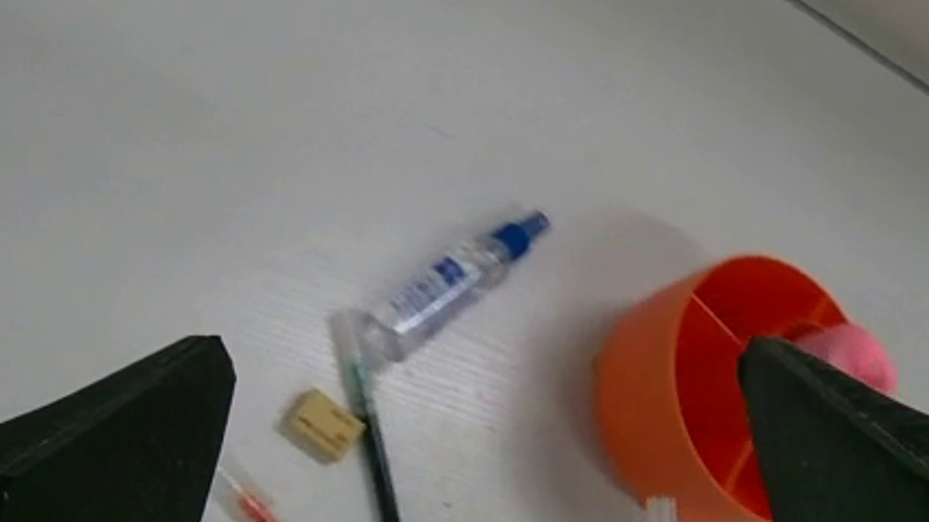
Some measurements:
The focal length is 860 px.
the yellow eraser width, estimated:
3.4 centimetres.
the blue-capped bottle real width:
3.1 centimetres.
camera range to the yellow eraser:
41.8 centimetres.
